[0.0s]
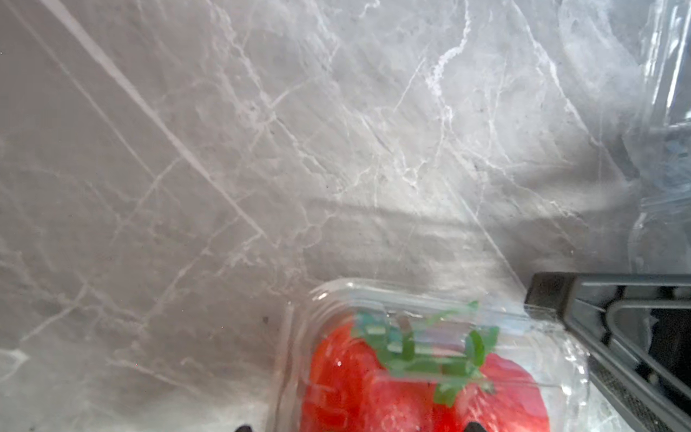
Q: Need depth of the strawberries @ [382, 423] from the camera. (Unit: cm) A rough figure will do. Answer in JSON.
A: {"value_cm": 9}
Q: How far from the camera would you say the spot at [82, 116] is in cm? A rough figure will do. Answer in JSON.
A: {"value_cm": 11}
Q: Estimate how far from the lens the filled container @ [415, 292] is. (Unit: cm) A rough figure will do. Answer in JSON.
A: {"value_cm": 14}
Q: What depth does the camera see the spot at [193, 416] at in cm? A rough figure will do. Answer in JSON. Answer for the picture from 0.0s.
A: {"value_cm": 11}
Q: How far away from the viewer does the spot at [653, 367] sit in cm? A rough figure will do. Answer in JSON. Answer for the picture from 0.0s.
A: {"value_cm": 10}
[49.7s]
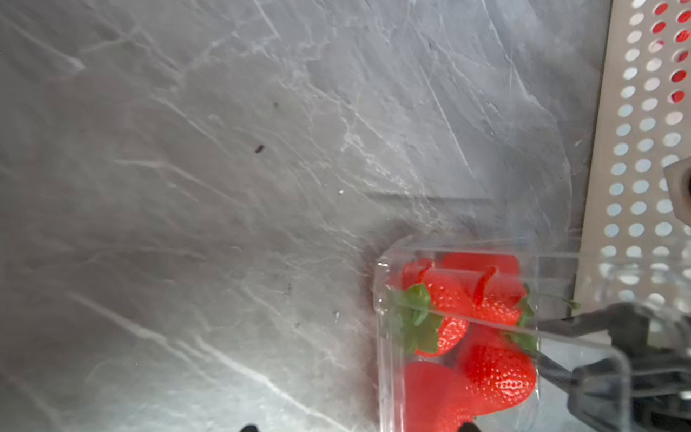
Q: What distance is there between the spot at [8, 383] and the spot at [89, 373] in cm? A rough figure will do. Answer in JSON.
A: {"value_cm": 2}
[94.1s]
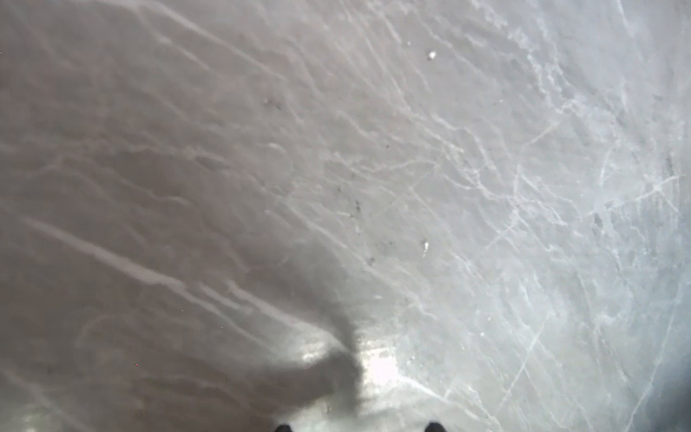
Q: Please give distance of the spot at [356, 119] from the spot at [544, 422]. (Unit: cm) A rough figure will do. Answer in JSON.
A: {"value_cm": 14}
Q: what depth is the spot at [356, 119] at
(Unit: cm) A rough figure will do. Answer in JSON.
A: {"value_cm": 10}
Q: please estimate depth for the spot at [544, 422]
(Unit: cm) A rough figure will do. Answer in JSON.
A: {"value_cm": 14}
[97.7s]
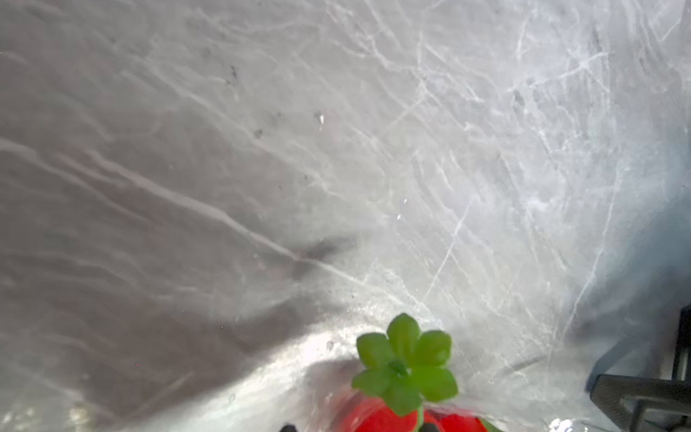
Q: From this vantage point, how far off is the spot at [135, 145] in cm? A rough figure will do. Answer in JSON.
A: {"value_cm": 9}
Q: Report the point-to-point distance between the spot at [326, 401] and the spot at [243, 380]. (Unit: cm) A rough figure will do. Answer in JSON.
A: {"value_cm": 3}
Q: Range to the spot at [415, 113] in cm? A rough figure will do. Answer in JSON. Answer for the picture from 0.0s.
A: {"value_cm": 14}
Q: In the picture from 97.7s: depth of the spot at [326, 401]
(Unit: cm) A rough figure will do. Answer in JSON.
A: {"value_cm": 13}
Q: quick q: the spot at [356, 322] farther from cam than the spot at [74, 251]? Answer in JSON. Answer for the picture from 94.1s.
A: {"value": true}
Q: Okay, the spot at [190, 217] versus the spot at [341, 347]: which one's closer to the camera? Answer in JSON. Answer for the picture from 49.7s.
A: {"value": "spot at [190, 217]"}
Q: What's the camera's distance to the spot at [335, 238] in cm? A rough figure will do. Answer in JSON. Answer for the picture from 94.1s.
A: {"value_cm": 10}
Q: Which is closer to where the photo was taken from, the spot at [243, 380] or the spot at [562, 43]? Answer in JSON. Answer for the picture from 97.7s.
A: {"value": "spot at [243, 380]"}
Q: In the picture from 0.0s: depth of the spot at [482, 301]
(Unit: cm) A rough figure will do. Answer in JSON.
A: {"value_cm": 15}
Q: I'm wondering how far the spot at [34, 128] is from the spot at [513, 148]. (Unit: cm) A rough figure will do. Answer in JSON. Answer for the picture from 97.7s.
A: {"value_cm": 15}
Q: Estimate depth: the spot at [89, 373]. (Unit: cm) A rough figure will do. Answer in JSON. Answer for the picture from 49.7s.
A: {"value_cm": 12}
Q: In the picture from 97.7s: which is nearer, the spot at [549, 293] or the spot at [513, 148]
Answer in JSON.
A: {"value": "spot at [513, 148]"}
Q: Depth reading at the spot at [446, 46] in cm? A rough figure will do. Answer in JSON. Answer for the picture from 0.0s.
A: {"value_cm": 14}
